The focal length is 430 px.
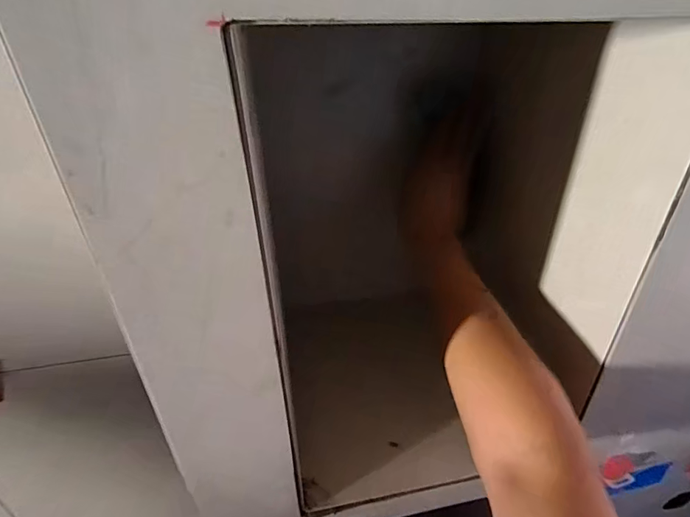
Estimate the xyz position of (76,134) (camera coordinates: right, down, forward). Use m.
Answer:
(-0.111, -0.051, 0.189)

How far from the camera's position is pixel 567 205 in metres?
0.373

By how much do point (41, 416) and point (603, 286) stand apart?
941mm

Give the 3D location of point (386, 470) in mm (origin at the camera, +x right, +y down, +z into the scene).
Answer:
(41, 205, 400)

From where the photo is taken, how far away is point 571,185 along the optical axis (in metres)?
0.365

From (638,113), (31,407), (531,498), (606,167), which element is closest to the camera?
(531,498)

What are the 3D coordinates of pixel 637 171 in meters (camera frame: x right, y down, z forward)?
(0.208, -0.061, 0.298)

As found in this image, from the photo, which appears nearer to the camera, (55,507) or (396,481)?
(396,481)

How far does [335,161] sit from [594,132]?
0.325 meters

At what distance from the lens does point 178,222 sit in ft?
0.721

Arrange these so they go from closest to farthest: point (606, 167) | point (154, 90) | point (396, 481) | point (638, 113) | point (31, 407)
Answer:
1. point (154, 90)
2. point (638, 113)
3. point (606, 167)
4. point (396, 481)
5. point (31, 407)

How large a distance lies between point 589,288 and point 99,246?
1.167 ft

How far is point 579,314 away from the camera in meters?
0.364

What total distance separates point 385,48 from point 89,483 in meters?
1.029

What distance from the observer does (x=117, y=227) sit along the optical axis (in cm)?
21.3

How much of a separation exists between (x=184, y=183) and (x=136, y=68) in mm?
50

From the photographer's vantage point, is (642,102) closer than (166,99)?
No

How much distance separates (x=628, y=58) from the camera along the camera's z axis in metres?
0.298

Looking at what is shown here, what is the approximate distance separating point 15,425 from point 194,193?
840 mm

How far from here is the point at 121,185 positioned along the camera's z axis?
0.205m

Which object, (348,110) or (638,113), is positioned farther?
(348,110)

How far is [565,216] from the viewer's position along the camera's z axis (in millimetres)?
377

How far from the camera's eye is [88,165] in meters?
0.197
